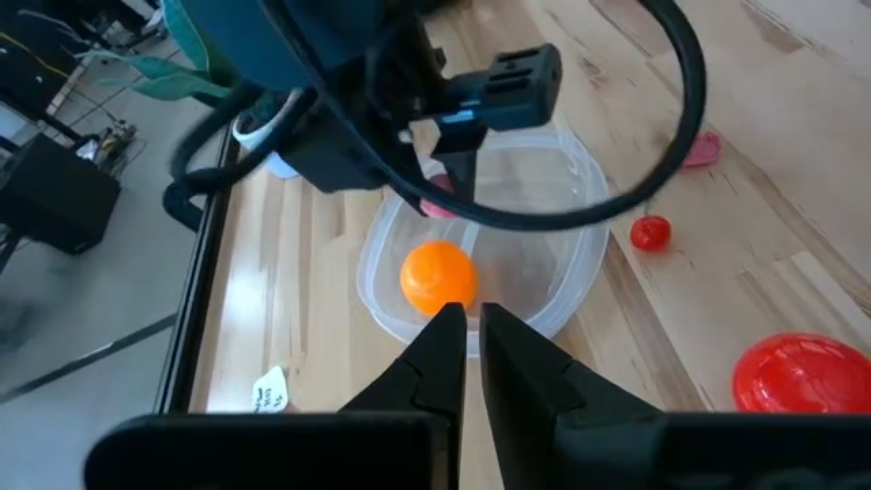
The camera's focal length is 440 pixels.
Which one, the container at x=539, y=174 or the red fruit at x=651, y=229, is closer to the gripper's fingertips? red fruit
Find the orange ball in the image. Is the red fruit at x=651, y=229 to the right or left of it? right
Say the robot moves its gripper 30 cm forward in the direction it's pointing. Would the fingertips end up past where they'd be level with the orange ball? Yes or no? yes
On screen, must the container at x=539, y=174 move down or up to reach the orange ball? down
